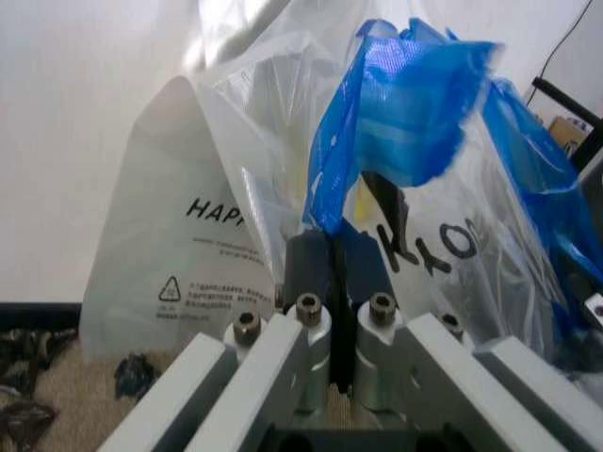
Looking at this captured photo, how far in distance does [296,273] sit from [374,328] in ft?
0.099

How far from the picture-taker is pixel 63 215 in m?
0.424

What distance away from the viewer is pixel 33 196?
1.306 ft

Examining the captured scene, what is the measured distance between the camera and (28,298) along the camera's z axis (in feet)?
1.563

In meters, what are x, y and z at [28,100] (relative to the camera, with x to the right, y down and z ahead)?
(-0.308, -0.110, 0.342)

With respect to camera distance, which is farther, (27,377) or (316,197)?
(27,377)

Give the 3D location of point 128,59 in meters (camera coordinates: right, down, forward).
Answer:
(-0.201, -0.148, 0.353)

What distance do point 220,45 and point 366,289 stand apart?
10.48 inches

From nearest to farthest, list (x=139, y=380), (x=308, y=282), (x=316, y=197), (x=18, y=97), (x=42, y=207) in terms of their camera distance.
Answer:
(x=308, y=282), (x=316, y=197), (x=18, y=97), (x=42, y=207), (x=139, y=380)

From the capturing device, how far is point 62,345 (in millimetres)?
513

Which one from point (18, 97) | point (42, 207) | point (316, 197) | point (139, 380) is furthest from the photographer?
point (139, 380)

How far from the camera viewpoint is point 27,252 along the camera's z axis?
43.7 centimetres

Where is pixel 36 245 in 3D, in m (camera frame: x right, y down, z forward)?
(-0.381, 0.017, 0.435)

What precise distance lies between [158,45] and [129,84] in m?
0.052

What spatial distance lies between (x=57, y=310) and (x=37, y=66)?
0.316m

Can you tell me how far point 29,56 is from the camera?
0.322 meters

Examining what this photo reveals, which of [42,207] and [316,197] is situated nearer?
[316,197]

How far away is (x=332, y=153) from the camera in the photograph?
12.4 cm

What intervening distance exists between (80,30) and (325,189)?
35.1cm

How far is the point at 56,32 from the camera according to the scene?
0.319 m

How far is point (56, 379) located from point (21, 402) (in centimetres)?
4.3

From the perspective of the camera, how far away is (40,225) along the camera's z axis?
42.1cm

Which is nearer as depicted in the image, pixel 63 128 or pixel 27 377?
pixel 63 128
